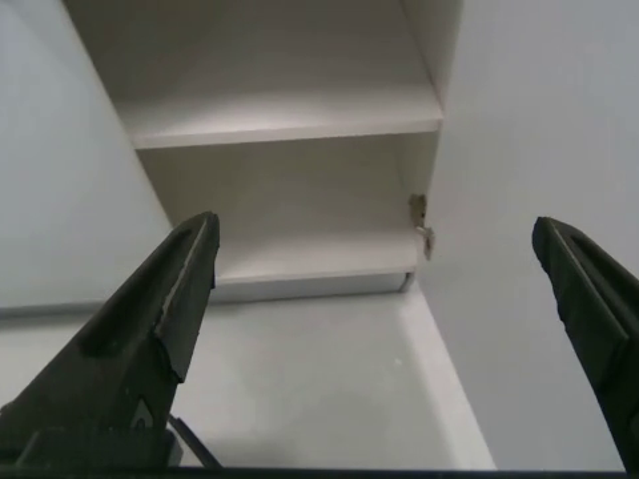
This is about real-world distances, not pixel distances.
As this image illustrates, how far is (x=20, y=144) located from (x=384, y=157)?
0.588 metres

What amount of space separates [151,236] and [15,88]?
9.52 inches

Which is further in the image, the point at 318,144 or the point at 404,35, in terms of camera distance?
the point at 318,144

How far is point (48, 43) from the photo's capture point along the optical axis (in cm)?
41.9

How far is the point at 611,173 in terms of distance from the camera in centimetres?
25.6

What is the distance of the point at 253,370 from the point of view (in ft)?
2.461

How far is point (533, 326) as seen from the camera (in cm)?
38.3

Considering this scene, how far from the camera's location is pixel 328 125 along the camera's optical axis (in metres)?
0.531

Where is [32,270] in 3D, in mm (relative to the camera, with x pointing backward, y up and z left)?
(-700, -49, 444)

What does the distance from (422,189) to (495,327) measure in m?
0.269

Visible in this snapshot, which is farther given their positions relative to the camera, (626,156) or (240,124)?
(240,124)

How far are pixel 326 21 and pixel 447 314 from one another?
0.497 meters

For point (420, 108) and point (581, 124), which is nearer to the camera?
point (581, 124)

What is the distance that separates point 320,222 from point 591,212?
53.5cm

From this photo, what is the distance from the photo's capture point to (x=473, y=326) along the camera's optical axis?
1.738 feet

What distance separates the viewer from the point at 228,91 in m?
0.586

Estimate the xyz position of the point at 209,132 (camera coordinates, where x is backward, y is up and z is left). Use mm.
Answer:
(-534, 130, 132)

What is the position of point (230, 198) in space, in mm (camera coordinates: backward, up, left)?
(-832, 77, 166)

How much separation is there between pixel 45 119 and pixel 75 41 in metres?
0.108

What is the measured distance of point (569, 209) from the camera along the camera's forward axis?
0.304 meters

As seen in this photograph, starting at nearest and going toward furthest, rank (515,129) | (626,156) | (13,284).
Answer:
(626,156) < (515,129) < (13,284)

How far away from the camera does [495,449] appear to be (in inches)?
20.99

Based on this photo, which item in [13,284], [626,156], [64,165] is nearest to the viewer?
[626,156]
